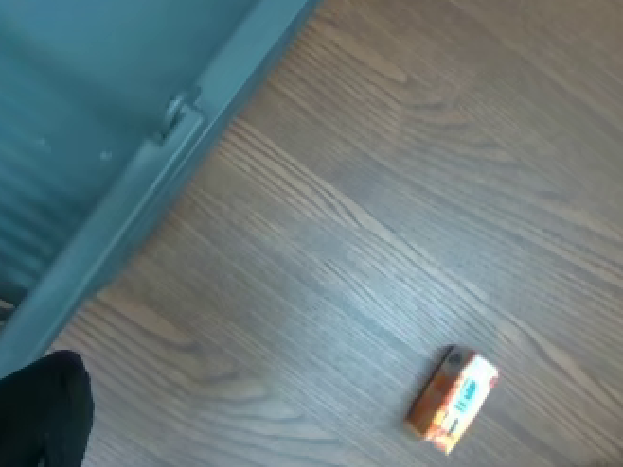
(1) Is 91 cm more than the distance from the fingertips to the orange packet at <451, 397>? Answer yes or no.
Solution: yes
